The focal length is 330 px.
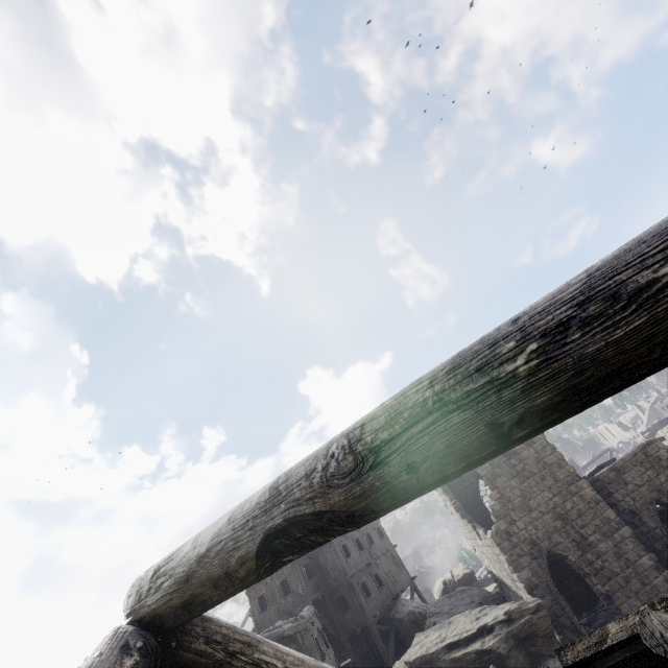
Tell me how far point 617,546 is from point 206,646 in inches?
855

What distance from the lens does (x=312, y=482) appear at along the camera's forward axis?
1683 millimetres

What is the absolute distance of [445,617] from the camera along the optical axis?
1944 cm

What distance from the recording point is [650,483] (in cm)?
1830

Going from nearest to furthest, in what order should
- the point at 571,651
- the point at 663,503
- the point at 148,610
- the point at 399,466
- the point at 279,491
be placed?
the point at 399,466 < the point at 279,491 < the point at 148,610 < the point at 571,651 < the point at 663,503

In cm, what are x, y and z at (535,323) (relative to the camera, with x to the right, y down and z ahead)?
(79, -4, 131)

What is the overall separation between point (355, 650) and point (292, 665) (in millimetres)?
27185

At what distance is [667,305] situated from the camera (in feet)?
3.58

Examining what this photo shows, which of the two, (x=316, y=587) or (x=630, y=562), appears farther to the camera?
(x=316, y=587)

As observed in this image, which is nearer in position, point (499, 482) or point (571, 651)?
point (571, 651)

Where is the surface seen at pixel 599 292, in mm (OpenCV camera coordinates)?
(960, -149, 1207)

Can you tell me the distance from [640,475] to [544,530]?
691 cm

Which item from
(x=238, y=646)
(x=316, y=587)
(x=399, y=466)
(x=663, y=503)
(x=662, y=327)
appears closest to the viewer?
(x=662, y=327)

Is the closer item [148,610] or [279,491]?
[279,491]

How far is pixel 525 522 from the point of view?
56.5 feet

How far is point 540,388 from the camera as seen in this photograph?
1249 mm

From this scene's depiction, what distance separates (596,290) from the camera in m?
1.22

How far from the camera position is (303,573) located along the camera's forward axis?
940 inches

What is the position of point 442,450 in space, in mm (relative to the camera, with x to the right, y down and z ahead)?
(453, 488, 1401)

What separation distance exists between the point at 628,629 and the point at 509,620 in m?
16.2

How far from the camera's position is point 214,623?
254 centimetres

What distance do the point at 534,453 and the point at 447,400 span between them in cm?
2157

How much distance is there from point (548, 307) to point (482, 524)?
25.9m
